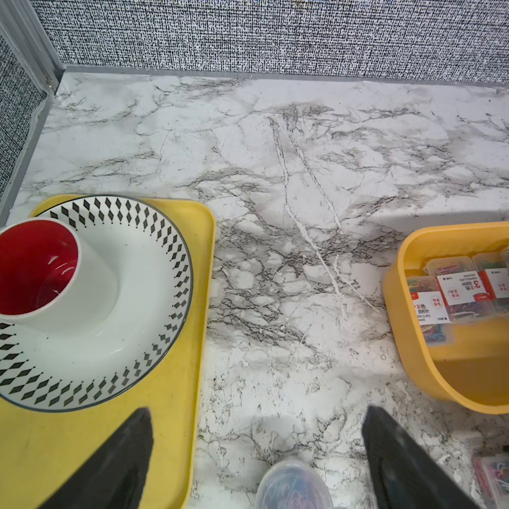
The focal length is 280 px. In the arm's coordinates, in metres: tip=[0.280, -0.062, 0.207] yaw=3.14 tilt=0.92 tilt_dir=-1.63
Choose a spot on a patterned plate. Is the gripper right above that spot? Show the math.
Patterned plate: pixel (48, 373)
Going straight down, the gripper lands at: (241, 411)
Error right in the image: about -0.177 m
Error up in the image: about 0.030 m
Image right, in the arm's axes = (cos(yaw), sin(yaw)) = (cos(3.14), sin(3.14)) = (-1.000, 0.002)
Image up, in the arm's axes = (-sin(yaw), cos(yaw)) = (-0.002, -1.000)
Move = error right * image right + error up * image up = -0.177 * (-1.000, 0.002) + 0.030 * (-0.002, -1.000) = (0.177, -0.030) m
Target = tip + move = (0.280, -0.062) + (0.177, -0.030) = (0.457, -0.092) m
Distance to move = sqrt(0.177^2 + (-0.030)^2) = 0.180 m
Lined up (within 0.02 m)? 0.180 >= 0.02, so no
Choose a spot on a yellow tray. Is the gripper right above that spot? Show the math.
Yellow tray: pixel (9, 453)
Going straight down, the gripper lands at: (241, 411)
Error right in the image: about -0.203 m
Error up in the image: about -0.029 m
Image right, in the arm's axes = (cos(yaw), sin(yaw)) = (cos(3.14), sin(3.14)) = (-1.000, 0.002)
Image up, in the arm's axes = (-sin(yaw), cos(yaw)) = (-0.002, -1.000)
Move = error right * image right + error up * image up = -0.203 * (-1.000, 0.002) + (-0.029) * (-0.002, -1.000) = (0.203, 0.029) m
Target = tip + move = (0.280, -0.062) + (0.203, 0.029) = (0.483, -0.033) m
Distance to move = sqrt(0.203^2 + 0.029^2) = 0.205 m
Lined up (within 0.02 m)? 0.205 >= 0.02, so no
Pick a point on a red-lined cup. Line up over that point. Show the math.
Red-lined cup: pixel (43, 281)
Going straight down, the gripper lands at: (241, 411)
Error right in the image: about -0.193 m
Error up in the image: about 0.107 m
Image right, in the arm's axes = (cos(yaw), sin(yaw)) = (cos(3.14), sin(3.14)) = (-1.000, 0.002)
Image up, in the arm's axes = (-sin(yaw), cos(yaw)) = (-0.002, -1.000)
Move = error right * image right + error up * image up = -0.193 * (-1.000, 0.002) + 0.107 * (-0.002, -1.000) = (0.193, -0.107) m
Target = tip + move = (0.280, -0.062) + (0.193, -0.107) = (0.473, -0.169) m
Distance to move = sqrt(0.193^2 + (-0.107)^2) = 0.221 m
Already lined up (within 0.02 m)? 0.221 >= 0.02, so no
